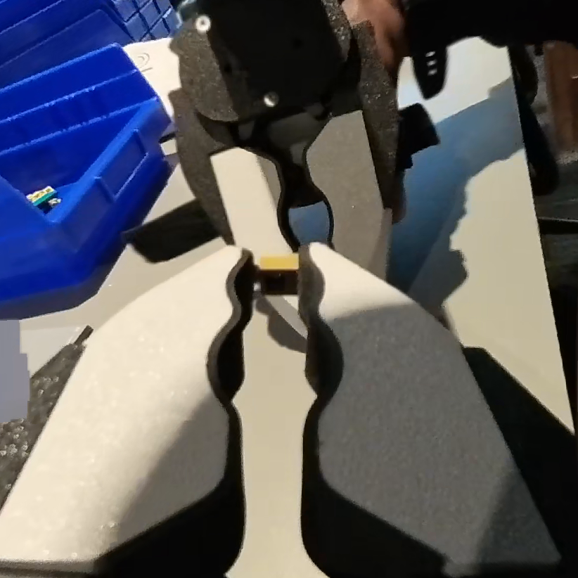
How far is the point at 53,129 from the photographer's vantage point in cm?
53.1

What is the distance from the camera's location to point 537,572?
0.204ft

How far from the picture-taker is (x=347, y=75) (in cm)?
22.8

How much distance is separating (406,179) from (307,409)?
17.2cm

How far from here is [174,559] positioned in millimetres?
67

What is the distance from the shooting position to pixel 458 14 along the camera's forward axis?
299 mm

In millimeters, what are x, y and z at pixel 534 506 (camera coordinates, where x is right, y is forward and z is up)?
(30, 69, -26)

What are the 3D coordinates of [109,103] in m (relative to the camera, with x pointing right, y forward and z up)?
(-0.161, 0.508, 0.167)

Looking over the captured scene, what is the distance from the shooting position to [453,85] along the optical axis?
423 mm

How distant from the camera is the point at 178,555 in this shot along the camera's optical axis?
0.07 metres

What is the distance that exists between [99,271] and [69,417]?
33.5 cm

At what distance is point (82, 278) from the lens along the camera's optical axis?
39.0cm

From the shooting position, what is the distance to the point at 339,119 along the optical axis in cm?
22.9

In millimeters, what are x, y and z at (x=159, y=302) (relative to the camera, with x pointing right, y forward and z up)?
(-24, 104, -2)
